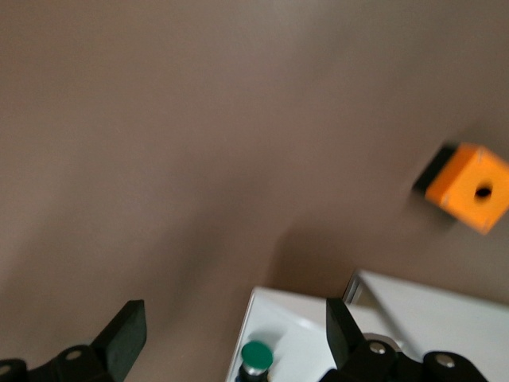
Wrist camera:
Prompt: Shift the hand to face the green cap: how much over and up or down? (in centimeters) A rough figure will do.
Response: 2 centimetres to the right / 18 centimetres down

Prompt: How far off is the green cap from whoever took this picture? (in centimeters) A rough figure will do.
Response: 40 centimetres

